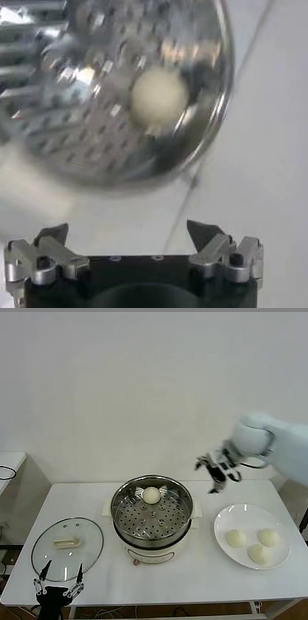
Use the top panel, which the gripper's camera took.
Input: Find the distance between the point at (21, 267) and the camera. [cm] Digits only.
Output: 15.1
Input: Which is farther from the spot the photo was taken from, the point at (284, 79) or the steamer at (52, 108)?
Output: point at (284, 79)
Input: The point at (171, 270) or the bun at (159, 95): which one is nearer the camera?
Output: point at (171, 270)
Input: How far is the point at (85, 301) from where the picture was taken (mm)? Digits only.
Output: 129
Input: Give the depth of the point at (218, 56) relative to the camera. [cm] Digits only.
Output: 36.7
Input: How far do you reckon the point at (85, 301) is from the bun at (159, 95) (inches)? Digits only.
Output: 10.1
